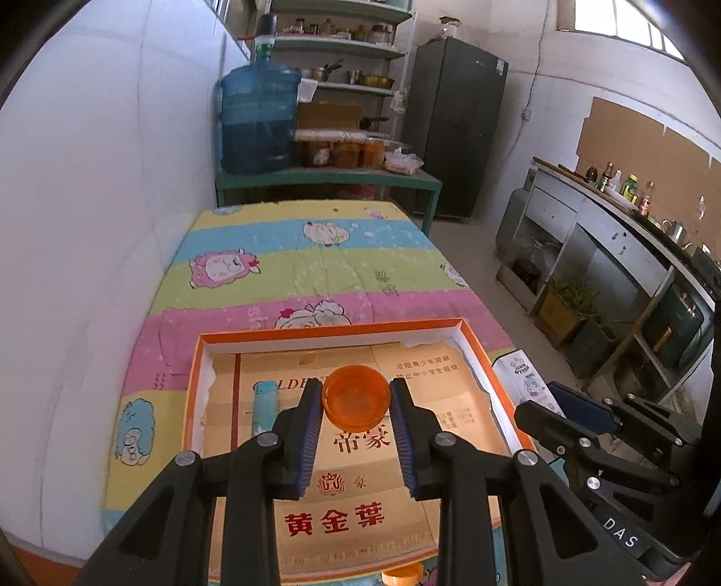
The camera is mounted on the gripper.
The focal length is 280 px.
Can you tell if the orange lid seen at <356, 397> is more than 200 mm away from the camera? True or false?
Answer: False
Need to know how much deeper the spot at pixel <243, 439> is than the spot at pixel <546, 391>.
Answer: Approximately 67 mm
What distance is there between the orange tray seen at <441, 391> and the orange lid seen at <356, 397>?
Answer: Approximately 179 mm
